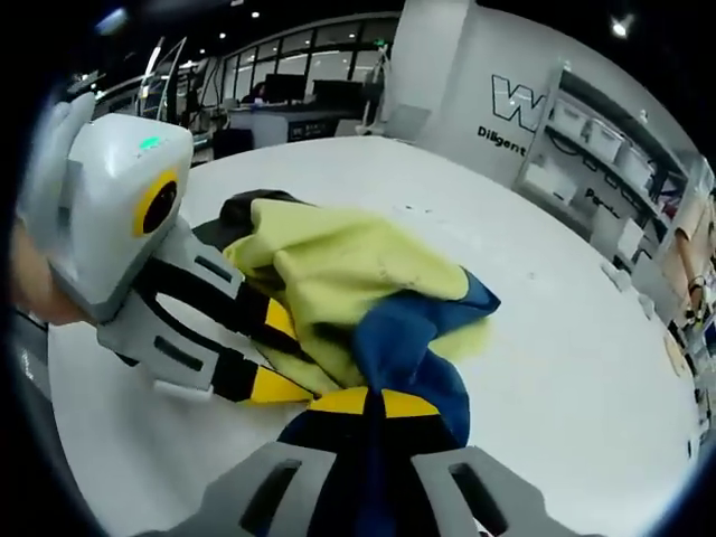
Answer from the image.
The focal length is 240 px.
**Question:** Less than 90 centimetres between the lens and the point at [434, 190]? Write 1 for yes and 0 for no.
**Answer:** 1

**Question:** Taking the point at [496, 458] as the closer one, how much farther is the point at [518, 264], in cm? Digits only.
**Answer:** 20.4

**Question:** What's the depth to the point at [318, 118], in cm? Digits only.
**Answer:** 176.0

**Question:** How far into the scene is the point at [303, 323], counting from the camera, in cm? Digits only.
**Answer:** 14.4

**Question:** Which lies at a shorter distance from the camera: the point at [498, 125] or the point at [534, 319]?
**Answer:** point at [534, 319]

